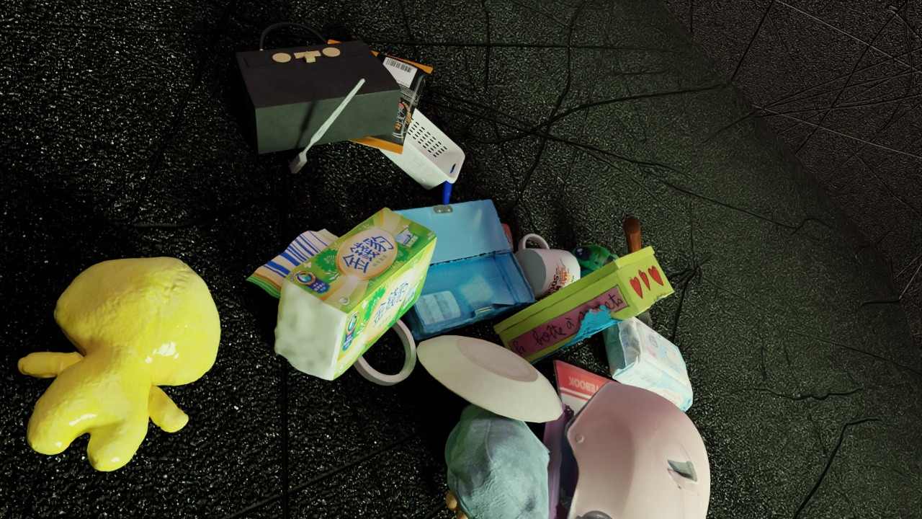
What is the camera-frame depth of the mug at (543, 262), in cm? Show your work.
Edge pixels: (530, 233), (558, 290)
Real span across the line of sight ≈ 9.8 cm
Apparent span = √((558 − 530)² + (290 − 233)²) = 64 px
Focal length ≈ 660 px
Depth = focal length × real span / apparent span = 660 × 9.8 / 64 = 101.1 cm
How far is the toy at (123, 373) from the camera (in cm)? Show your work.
Edge pixels: (118, 258), (118, 469)
Real span across the line of sight ≈ 17.4 cm
Apparent span = 469 − 258 = 211 px
Depth = focal length × real span / apparent span = 660 × 17.4 / 211 = 54.4 cm
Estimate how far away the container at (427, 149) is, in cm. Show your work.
Edge pixels: (405, 136), (456, 179)
Real span across the line of sight ≈ 9.8 cm
Apparent span = √((456 − 405)² + (179 − 136)²) = 67 px
Depth = focal length × real span / apparent span = 660 × 9.8 / 67 = 96.5 cm
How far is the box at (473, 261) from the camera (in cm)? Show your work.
Edge pixels: (436, 205), (472, 324)
Real span across the line of sight ≈ 17.2 cm
Apparent span = √((472 − 436)² + (324 − 205)²) = 124 px
Depth = focal length × real span / apparent span = 660 × 17.2 / 124 = 91.5 cm
